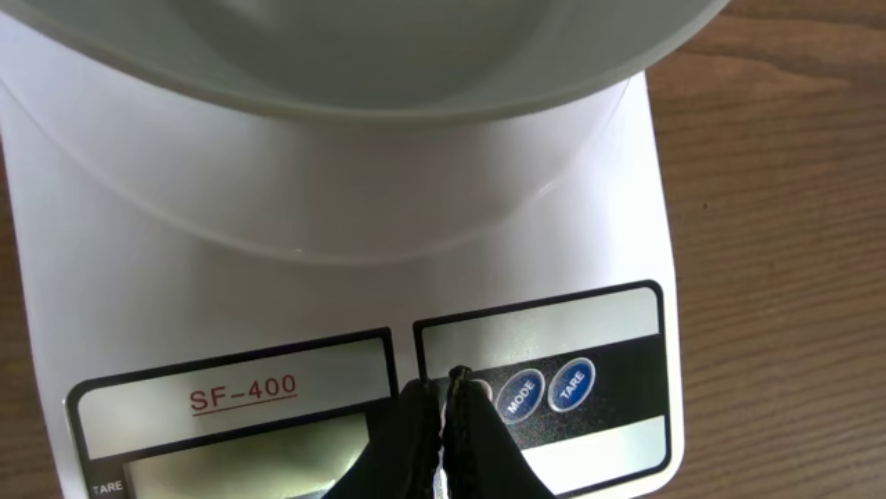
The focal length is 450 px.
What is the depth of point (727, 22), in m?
0.155
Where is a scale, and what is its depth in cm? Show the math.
Position in the image: (236, 333)
Edge pixels: (20, 256), (672, 254)
Size in the image = sqrt((672 - 20)^2 + (256 - 254)^2) = 652 px
Real size ≈ 15.1 cm
Distance = focal length * real size / size in the image = 450 * 15.1 / 652 = 10.4 cm
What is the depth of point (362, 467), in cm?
6.1
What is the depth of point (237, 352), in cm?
9.9
